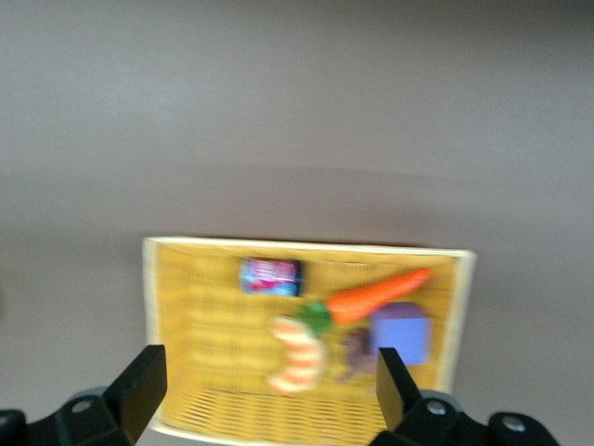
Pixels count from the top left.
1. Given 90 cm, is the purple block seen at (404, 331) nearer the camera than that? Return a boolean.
True
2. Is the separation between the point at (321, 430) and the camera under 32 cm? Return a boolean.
False
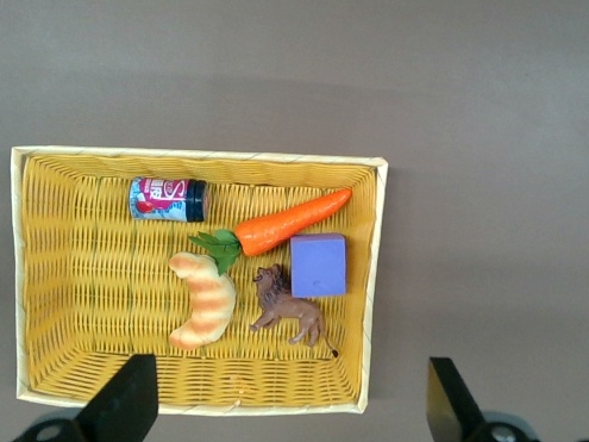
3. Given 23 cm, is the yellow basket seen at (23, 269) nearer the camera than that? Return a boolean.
False
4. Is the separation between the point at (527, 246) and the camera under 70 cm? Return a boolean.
True
